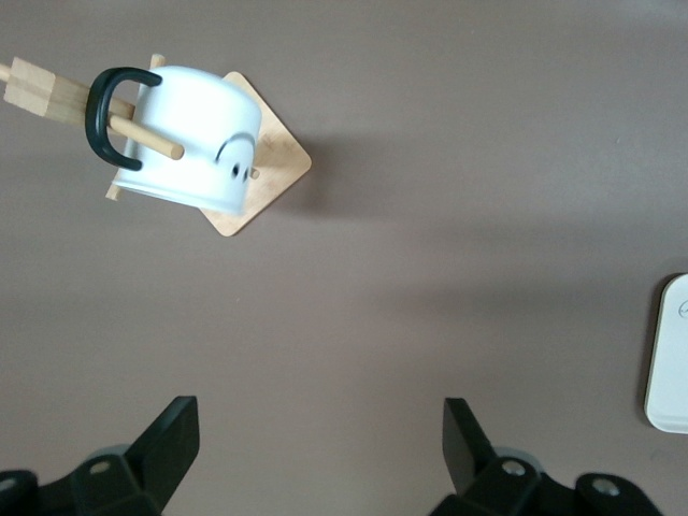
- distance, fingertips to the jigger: No jigger in view
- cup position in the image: <194, 135>
